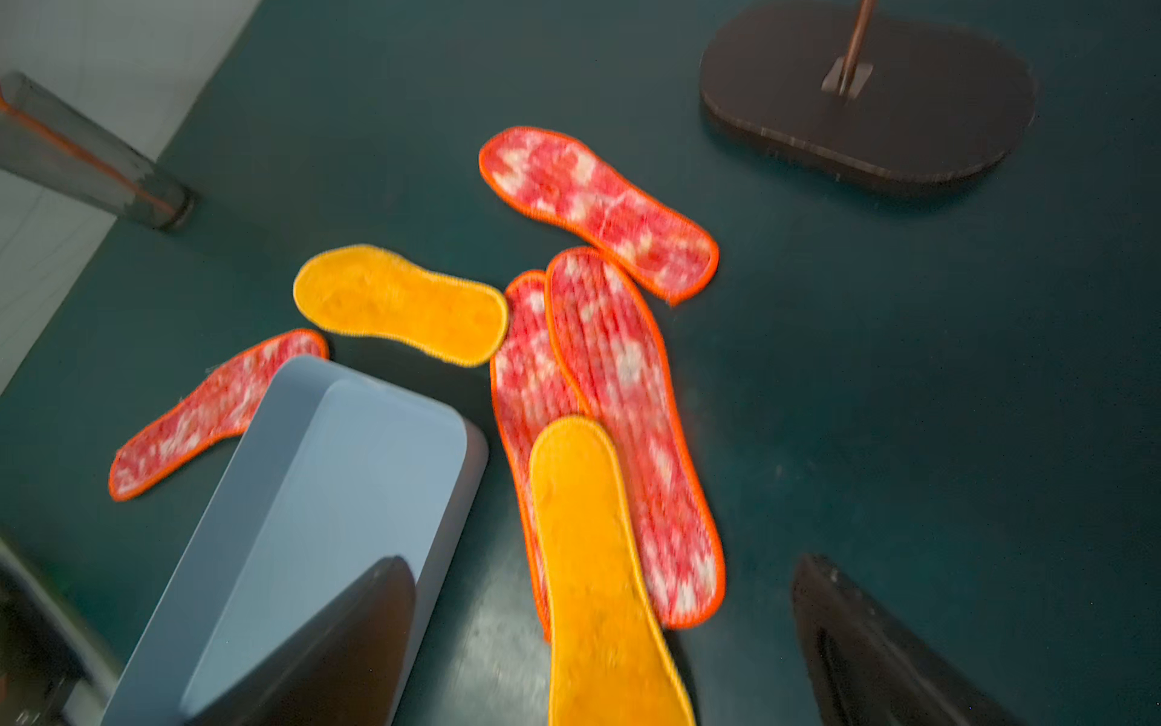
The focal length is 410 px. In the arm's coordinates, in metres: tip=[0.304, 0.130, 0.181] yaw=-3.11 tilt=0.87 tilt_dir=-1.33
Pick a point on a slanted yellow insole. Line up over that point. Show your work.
Slanted yellow insole: at (360, 291)
Spot straight below the gripper: (659, 551)
Gap right in the image ≈ -0.260 m
Gap up in the image ≈ 0.196 m
Image right, in the arm's axes = (cos(yaw), sin(yaw)) = (cos(-3.11), sin(-3.11)) = (-1.000, -0.032)
Image up, in the arm's axes = (-sin(yaw), cos(yaw)) = (0.032, -1.000)
Move = gap right × image right + gap up × image up = -0.260 × (-1.000, -0.032) + 0.196 × (0.032, -1.000) = (0.266, -0.188) m
New position = tip + move = (0.304, 0.130) + (0.266, -0.188) = (0.570, -0.058) m
Distance to move = √(0.266² + (-0.188)²) = 0.326 m
Lined up before moving (within 0.02 m)? 0.326 ≥ 0.02, so no
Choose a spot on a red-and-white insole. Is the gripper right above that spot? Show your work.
Red-and-white insole: at (542, 170)
Spot straight below the gripper: (659, 551)
Gap right in the image ≈ -0.089 m
Gap up in the image ≈ 0.287 m
Image right, in the arm's axes = (cos(yaw), sin(yaw)) = (cos(-3.11), sin(-3.11)) = (-1.000, -0.032)
Image up, in the arm's axes = (-sin(yaw), cos(yaw)) = (0.032, -1.000)
Move = gap right × image right + gap up × image up = -0.089 × (-1.000, -0.032) + 0.287 × (0.032, -1.000) = (0.098, -0.284) m
New position = tip + move = (0.304, 0.130) + (0.098, -0.284) = (0.402, -0.154) m
Distance to move = √(0.098² + (-0.284)²) = 0.300 m
Lined up (within 0.02 m)? 0.300 ≥ 0.02, so no
